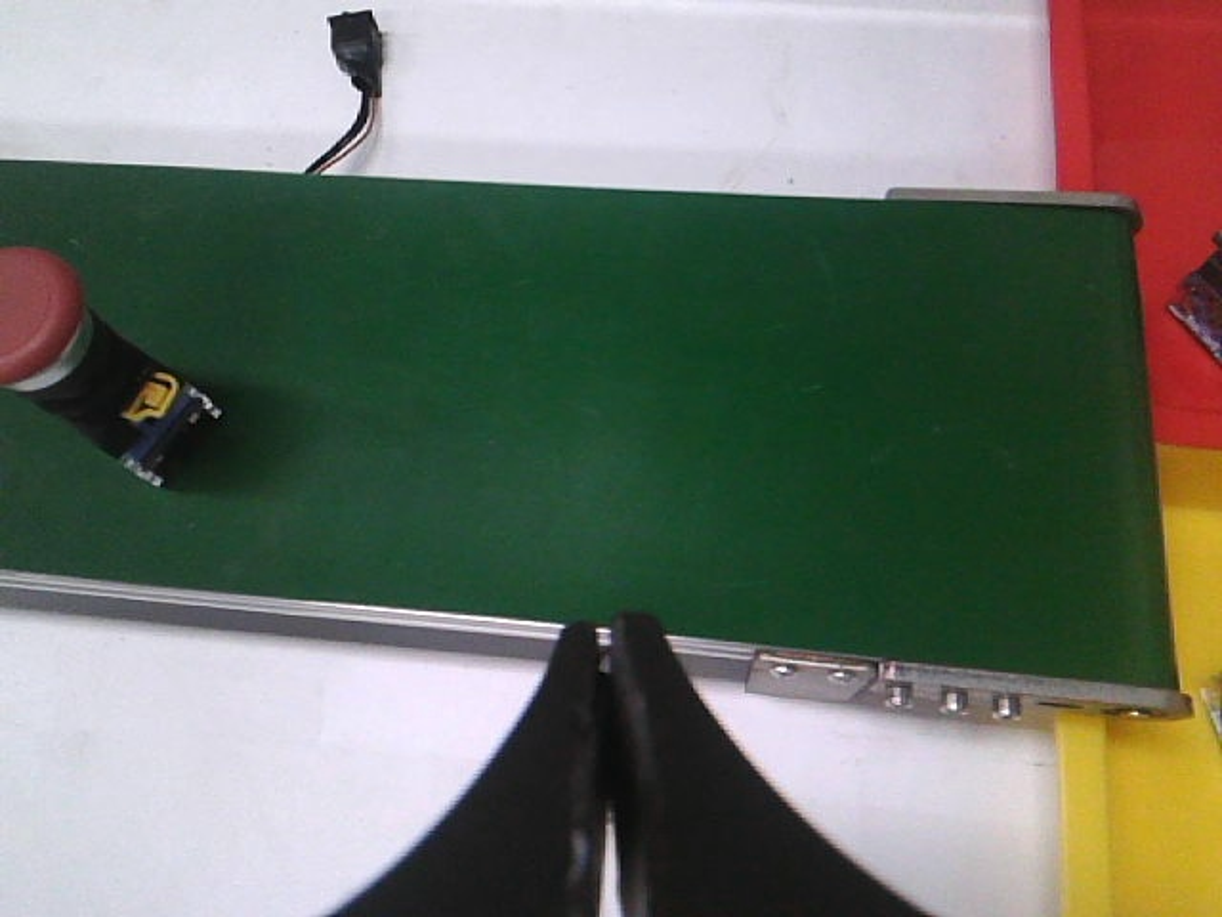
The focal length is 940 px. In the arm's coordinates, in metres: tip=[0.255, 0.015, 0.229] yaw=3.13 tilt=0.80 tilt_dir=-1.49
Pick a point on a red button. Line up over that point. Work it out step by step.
Red button: at (41, 285)
Going straight down, the gripper lands at: (681, 794)
Offset right in the picture: about -0.148 m
Offset up in the picture: about 0.113 m
Picture right, in the arm's axes = (cos(yaw), sin(yaw)) = (cos(3.13), sin(3.13)) = (-1.000, 0.012)
Picture up, in the arm's axes = (-sin(yaw), cos(yaw)) = (-0.012, -1.000)
Move = offset right * picture right + offset up * picture up = -0.148 * (-1.000, 0.012) + 0.113 * (-0.012, -1.000) = (0.147, -0.115) m
Goal = tip + move = (0.255, 0.015) + (0.147, -0.115) = (0.402, -0.100) m
Distance to move = sqrt(0.147^2 + (-0.115)^2) = 0.187 m
Already lined up (within 0.02 m)? 0.187 >= 0.02, so no
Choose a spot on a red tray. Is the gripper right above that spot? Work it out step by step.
Red tray: at (1135, 62)
Going straight down, the gripper lands at: (681, 794)
Offset right in the picture: about 0.205 m
Offset up in the picture: about 0.293 m
Picture right, in the arm's axes = (cos(yaw), sin(yaw)) = (cos(3.13), sin(3.13)) = (-1.000, 0.012)
Picture up, in the arm's axes = (-sin(yaw), cos(yaw)) = (-0.012, -1.000)
Move = offset right * picture right + offset up * picture up = 0.205 * (-1.000, 0.012) + 0.293 * (-0.012, -1.000) = (-0.209, -0.291) m
Goal = tip + move = (0.255, 0.015) + (-0.209, -0.291) = (0.046, -0.276) m
Distance to move = sqrt((-0.209)^2 + (-0.291)^2) = 0.358 m
Lined up (within 0.02 m)? 0.358 >= 0.02, so no
